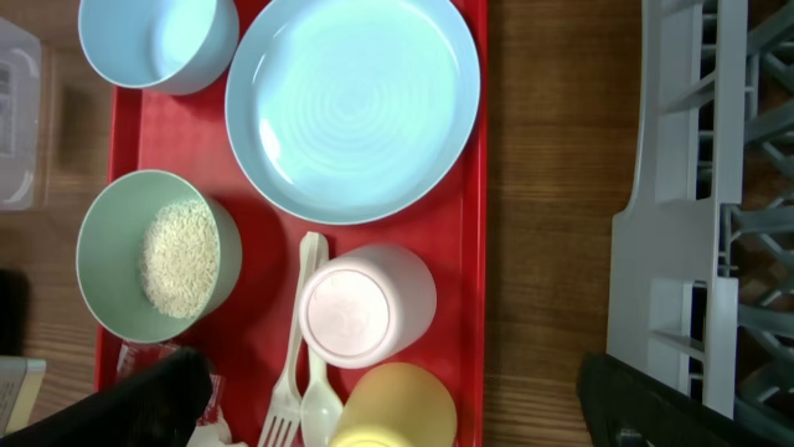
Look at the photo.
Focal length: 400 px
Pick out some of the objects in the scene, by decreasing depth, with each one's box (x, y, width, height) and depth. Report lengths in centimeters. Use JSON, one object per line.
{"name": "light blue bowl", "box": [78, 0, 161, 94], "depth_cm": 33.6}
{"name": "white rice", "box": [140, 200, 78, 118], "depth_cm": 31.1}
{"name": "red tray", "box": [96, 0, 392, 447], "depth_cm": 30.6}
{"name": "green bowl", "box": [76, 170, 166, 173], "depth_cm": 30.0}
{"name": "light blue plate", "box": [226, 0, 254, 225], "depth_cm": 30.0}
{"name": "white plastic fork", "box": [258, 232, 71, 215], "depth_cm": 29.1}
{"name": "white plastic spoon", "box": [301, 250, 41, 197], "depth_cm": 27.9}
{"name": "yellow cup", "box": [329, 363, 128, 84], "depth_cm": 22.8}
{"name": "pink cup", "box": [299, 245, 138, 124], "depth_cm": 20.1}
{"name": "gray dish rack", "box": [607, 0, 187, 445], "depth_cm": 19.3}

